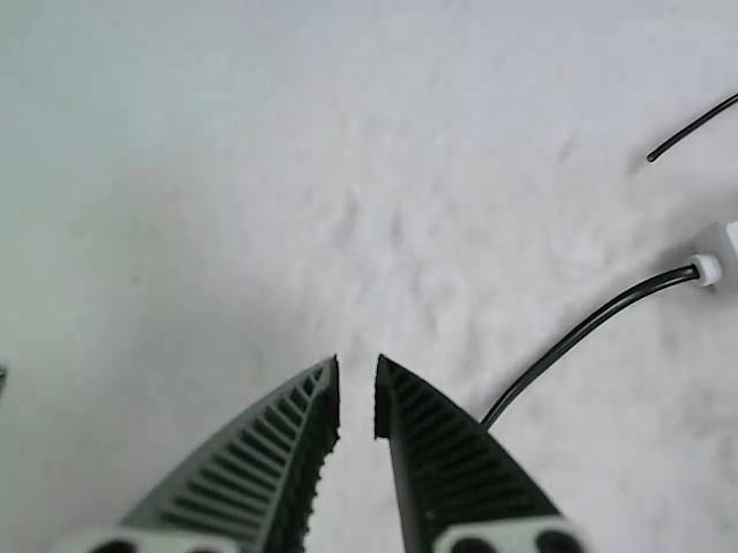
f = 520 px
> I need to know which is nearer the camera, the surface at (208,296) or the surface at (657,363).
The surface at (657,363) is in front.
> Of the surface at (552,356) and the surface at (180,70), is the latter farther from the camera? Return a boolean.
true
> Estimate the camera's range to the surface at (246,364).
About 20.3 cm from the camera.
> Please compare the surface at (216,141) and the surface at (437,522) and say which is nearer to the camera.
The surface at (437,522) is in front.
